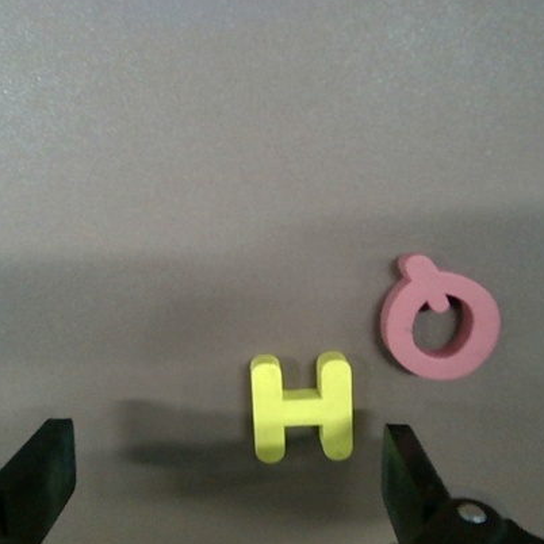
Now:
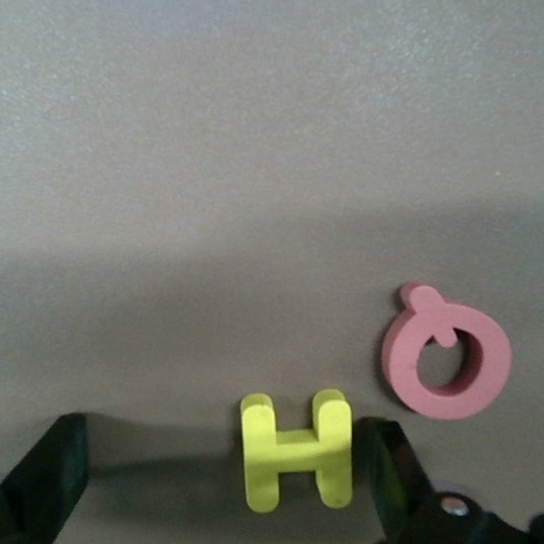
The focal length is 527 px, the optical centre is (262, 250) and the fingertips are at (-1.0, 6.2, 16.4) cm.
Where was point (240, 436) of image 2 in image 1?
[250, 392]
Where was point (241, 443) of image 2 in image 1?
[250, 398]
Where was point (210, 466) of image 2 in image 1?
[220, 420]
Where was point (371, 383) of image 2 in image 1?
[370, 346]
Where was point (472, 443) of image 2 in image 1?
[465, 404]
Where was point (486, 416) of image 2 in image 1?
[477, 377]
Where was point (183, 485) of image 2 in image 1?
[196, 437]
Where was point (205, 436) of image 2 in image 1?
[215, 393]
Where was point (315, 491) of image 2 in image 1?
[319, 444]
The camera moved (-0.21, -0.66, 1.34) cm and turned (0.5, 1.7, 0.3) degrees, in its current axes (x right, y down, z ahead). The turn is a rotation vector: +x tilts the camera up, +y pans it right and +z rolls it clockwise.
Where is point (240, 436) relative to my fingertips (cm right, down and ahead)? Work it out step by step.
Same point in image 1: (250, 392)
Lens distortion: small
Without the rotation = (250, 392) rotated by (-0.5, -1.7, -0.3) degrees = (235, 397)
Shift in y = 397 - 436 = -39 px
Pixels from centre = 397 - 250 = 147 px
Depth = (focal length * move down - pixels from centre * move ahead) / shift = (527 * (-0.66) - 147 * 1.34) / (-39) = (-347.82 - 196.98) / (-39) = -544.8 / (-39) = 14.0 cm
Right of the camera = (x - centre x) * depth / focal length = (240 - 262) * 14.0 / 527 = -0.6 cm
Down from the camera = (y - centre y) * depth / focal length = (436 - 250) * 14.0 / 527 = 4.9 cm
From the fingertips = (right, down, depth) - fingertips = (-0.6, 4.9, 14.0) - (-1.0, 6.2, 16.4) = (0.4, -1.3, -2.4) cm
Would closing now pinch that exact spot? maybe
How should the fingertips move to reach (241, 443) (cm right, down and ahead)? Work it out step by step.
Same point in image 1: (250, 398)
Lens distortion: small
Without the rotation = (250, 398) rotated by (-0.5, -1.7, -0.3) degrees = (235, 403)
Shift in y = 403 - 443 = -40 px
Pixels from centre = 403 - 250 = 153 px
Depth = (focal length * move down - pixels from centre * move ahead) / shift = (527 * (-0.66) - 153 * 1.34) / (-40) = (-347.82 - 205.02) / (-40) = -552.84 / (-40) = 13.8 cm
Right of the camera = (x - centre x) * depth / focal length = (241 - 262) * 13.8 / 527 = -0.5 cm
Down from the camera = (y - centre y) * depth / focal length = (443 - 250) * 13.8 / 527 = 5.1 cm
From the fingertips = (right, down, depth) - fingertips = (-0.5, 5.1, 13.8) - (-1.0, 6.2, 16.4) = (0.5, -1.1, -2.6) cm
Would closing now pinch that exact spot? maybe
